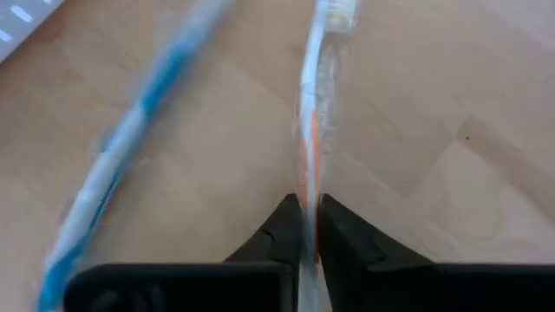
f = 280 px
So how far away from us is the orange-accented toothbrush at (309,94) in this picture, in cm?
11.9
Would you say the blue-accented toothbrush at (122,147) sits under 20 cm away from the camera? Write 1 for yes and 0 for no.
1
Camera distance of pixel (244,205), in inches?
4.4
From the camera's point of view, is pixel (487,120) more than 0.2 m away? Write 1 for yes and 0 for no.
0
